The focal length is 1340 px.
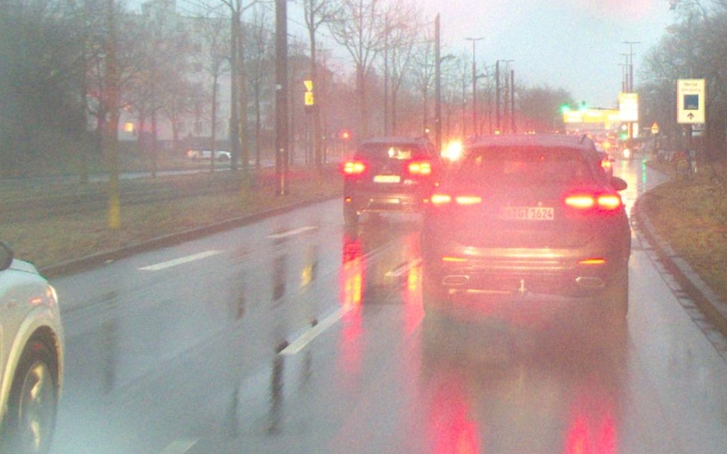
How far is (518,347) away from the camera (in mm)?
10942

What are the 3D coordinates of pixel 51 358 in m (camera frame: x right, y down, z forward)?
(-1.28, 0.51, 5.76)

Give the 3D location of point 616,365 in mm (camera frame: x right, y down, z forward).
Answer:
(2052, 1072, 10778)

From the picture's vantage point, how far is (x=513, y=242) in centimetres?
1093

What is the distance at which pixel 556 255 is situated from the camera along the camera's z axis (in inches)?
428

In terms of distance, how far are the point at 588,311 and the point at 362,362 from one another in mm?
1867

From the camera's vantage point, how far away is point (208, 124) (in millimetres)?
46858

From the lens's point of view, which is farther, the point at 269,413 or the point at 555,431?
the point at 555,431

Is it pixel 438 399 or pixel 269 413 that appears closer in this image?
pixel 269 413

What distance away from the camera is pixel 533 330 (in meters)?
10.9

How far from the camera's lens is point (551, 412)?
10.8 meters

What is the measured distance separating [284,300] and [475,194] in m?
36.4

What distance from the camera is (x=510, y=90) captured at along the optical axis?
430 inches

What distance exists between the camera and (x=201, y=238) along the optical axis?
71.6 feet

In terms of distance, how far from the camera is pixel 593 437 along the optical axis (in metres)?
10.7

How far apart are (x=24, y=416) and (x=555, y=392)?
5.91 meters

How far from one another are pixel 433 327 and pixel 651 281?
5.94ft

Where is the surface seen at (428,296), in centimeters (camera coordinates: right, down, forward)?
(53, 54, 1095)

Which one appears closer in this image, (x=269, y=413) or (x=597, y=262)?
(x=269, y=413)

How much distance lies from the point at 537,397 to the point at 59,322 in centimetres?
577

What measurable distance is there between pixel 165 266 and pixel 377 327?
6561 millimetres
